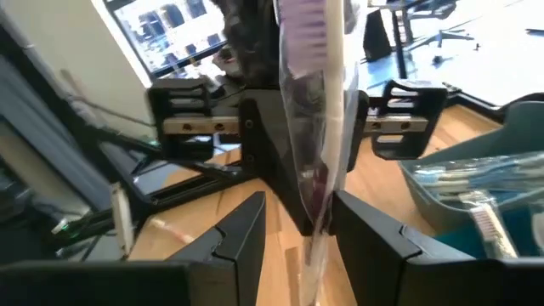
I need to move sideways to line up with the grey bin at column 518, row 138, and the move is 31.8 centimetres right.
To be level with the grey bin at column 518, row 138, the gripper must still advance 25.9 centimetres.
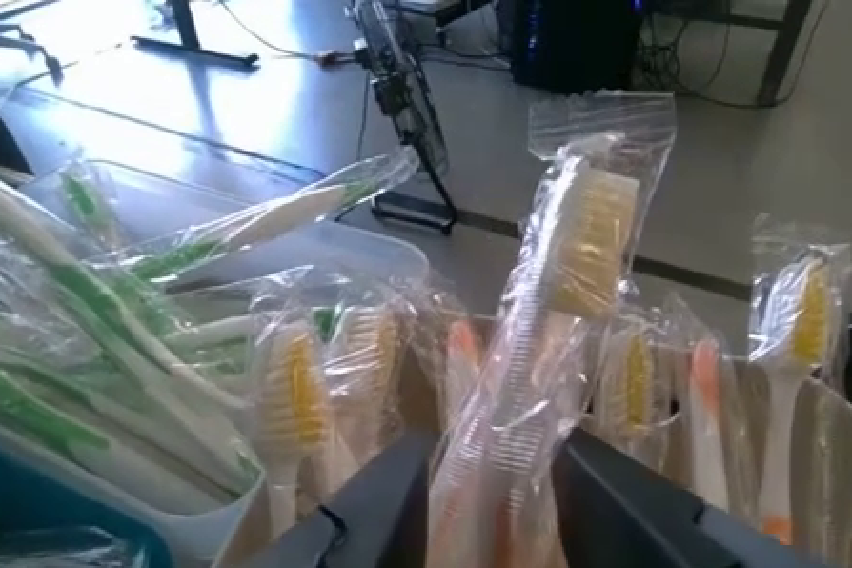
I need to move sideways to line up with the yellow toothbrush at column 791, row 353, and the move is 7.3 centimetres right.
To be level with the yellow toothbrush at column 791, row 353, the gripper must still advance 4.1 centimetres.
